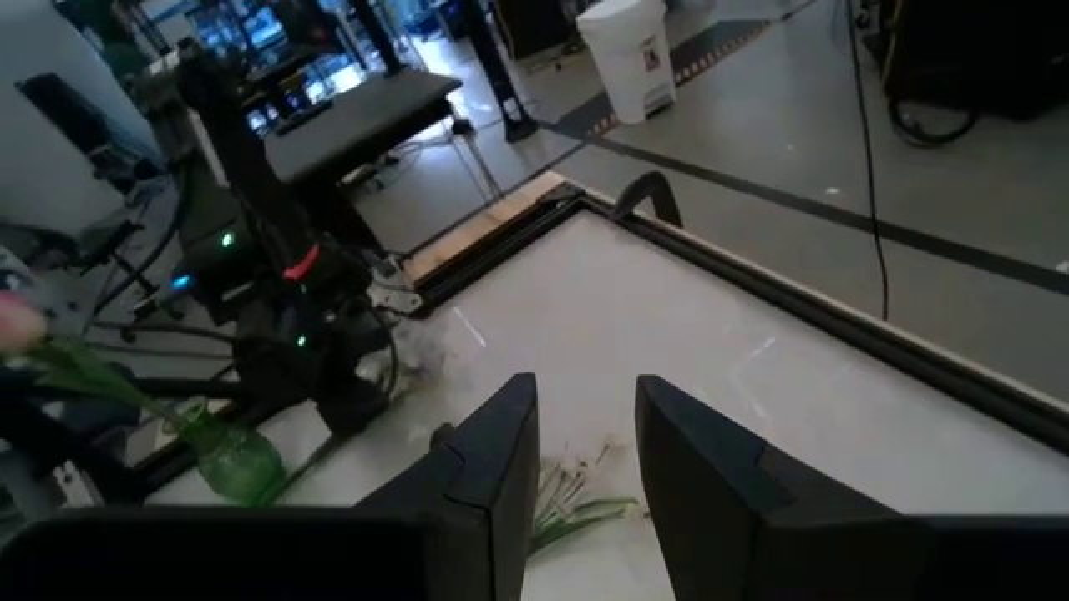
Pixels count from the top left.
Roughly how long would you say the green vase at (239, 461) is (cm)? About 12.2 cm
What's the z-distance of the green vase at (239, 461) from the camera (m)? About 0.577 m
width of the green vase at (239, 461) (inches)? About 2.7 in
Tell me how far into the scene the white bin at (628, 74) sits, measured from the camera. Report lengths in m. About 2.934 m
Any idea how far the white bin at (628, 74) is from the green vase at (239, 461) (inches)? About 112.7 in
